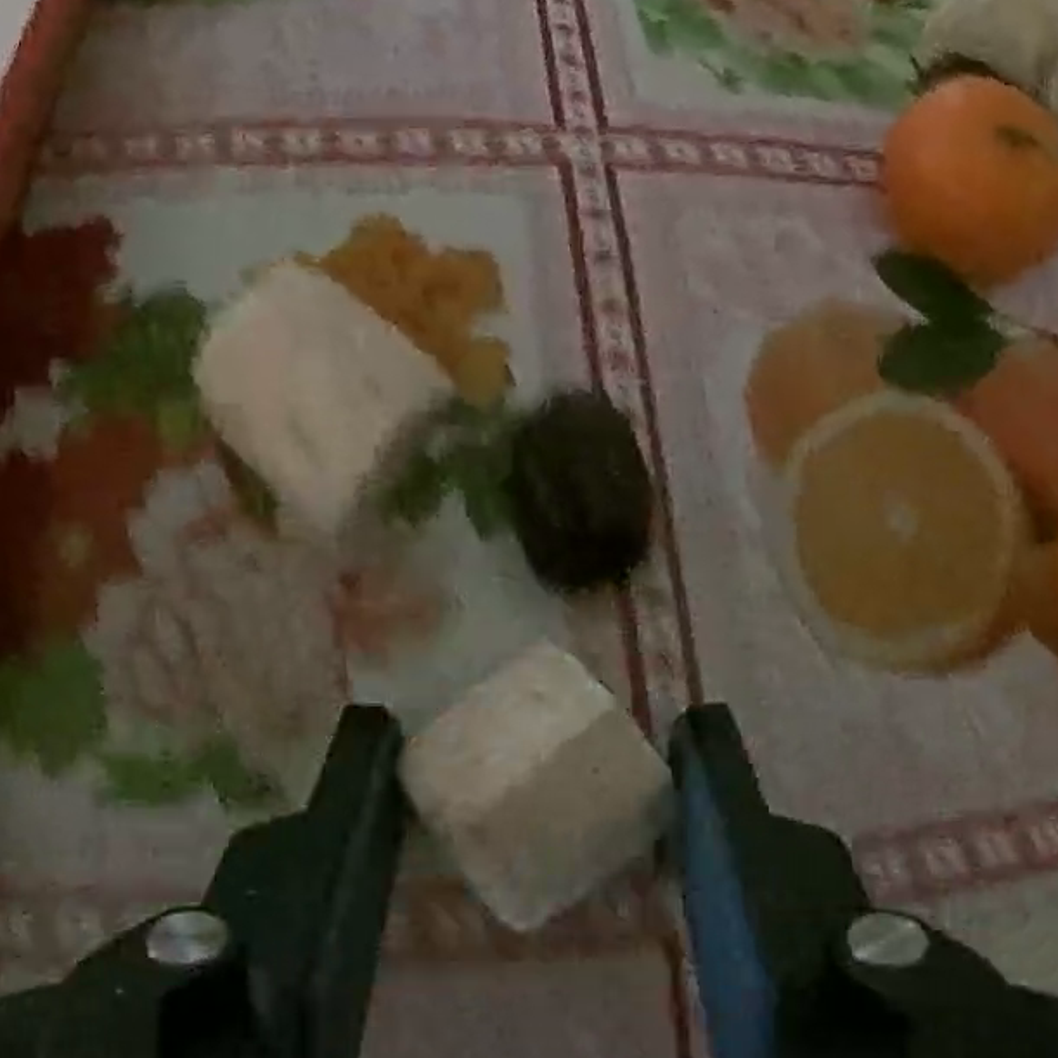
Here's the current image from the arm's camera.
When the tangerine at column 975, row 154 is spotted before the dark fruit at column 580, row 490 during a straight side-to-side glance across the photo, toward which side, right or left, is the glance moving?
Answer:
Left
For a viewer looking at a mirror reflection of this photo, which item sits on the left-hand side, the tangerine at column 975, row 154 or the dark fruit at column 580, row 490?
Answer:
The tangerine
